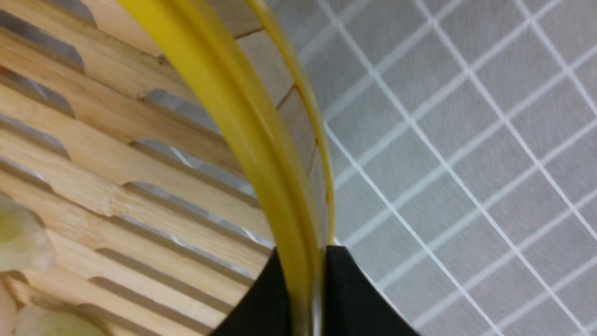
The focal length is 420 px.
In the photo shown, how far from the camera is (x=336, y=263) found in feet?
0.335

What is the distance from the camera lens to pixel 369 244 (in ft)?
1.005

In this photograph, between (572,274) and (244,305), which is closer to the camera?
(244,305)

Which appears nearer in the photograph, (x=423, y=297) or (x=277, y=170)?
(x=277, y=170)

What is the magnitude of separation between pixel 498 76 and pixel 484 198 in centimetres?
8.2

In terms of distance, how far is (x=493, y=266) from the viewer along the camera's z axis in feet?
0.991

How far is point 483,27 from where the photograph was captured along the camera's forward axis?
26.7cm

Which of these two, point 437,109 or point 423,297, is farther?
point 423,297

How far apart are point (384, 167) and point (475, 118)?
67mm

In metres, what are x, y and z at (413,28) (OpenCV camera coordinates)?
(0.073, -0.093, 0.271)

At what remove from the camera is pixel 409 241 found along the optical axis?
30.4 centimetres

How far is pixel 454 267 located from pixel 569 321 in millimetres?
91

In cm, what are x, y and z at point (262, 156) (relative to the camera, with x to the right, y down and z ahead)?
(-0.7, -0.3, 7.9)

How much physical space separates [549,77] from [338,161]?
0.144m

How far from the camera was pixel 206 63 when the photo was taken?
0.237 ft

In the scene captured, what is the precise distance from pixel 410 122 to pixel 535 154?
8.4 centimetres

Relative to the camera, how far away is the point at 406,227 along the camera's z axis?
0.992ft

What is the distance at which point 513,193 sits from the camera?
0.290 meters

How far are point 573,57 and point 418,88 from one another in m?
0.096

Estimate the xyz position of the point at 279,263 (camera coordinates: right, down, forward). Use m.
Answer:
(-0.005, 0.022, 0.101)

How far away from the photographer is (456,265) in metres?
0.304

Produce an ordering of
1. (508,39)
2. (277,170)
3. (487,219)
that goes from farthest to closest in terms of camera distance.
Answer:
(487,219), (508,39), (277,170)

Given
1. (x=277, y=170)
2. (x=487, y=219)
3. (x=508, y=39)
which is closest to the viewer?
(x=277, y=170)
